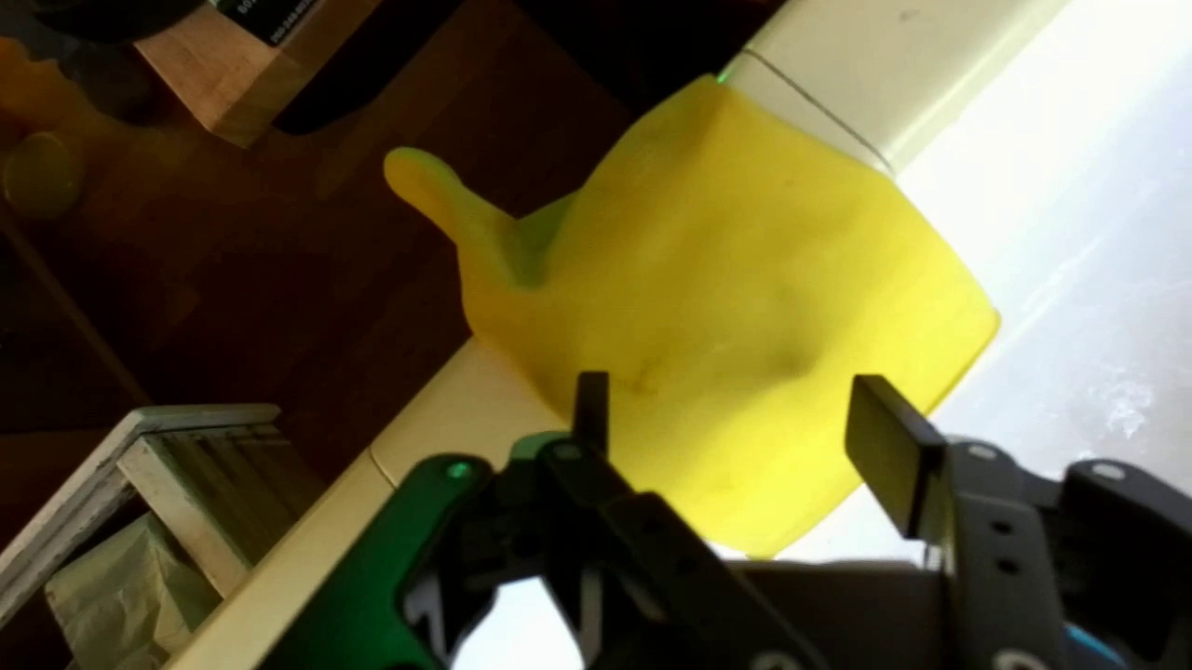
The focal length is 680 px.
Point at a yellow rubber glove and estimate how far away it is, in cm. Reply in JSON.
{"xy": [744, 280], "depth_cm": 17.5}
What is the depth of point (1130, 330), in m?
0.32
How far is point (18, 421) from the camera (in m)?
0.83
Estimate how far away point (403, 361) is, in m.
1.15
